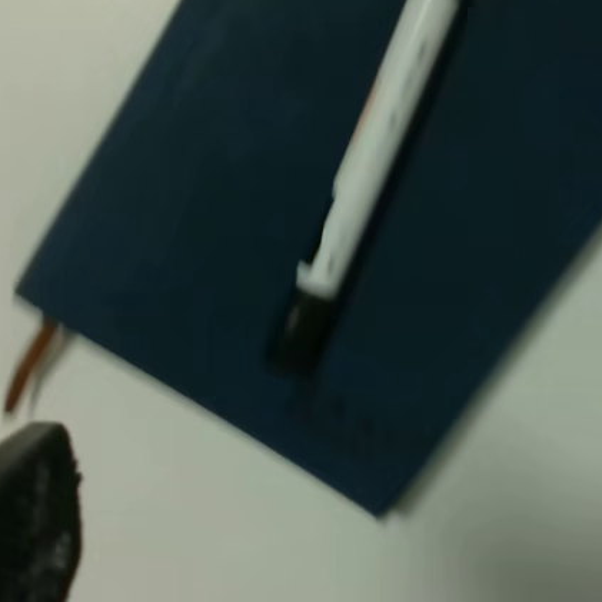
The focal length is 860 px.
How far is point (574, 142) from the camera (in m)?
0.274
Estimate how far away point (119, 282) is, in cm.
29.2
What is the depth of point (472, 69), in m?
0.272
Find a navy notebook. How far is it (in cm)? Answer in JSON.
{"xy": [168, 258], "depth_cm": 28.9}
